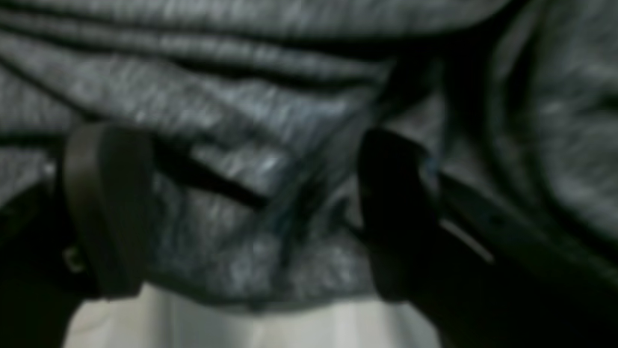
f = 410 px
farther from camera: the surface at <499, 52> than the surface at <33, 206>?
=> yes
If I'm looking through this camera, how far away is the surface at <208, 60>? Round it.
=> 11 centimeters
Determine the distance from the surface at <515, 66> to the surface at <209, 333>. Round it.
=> 11 centimeters
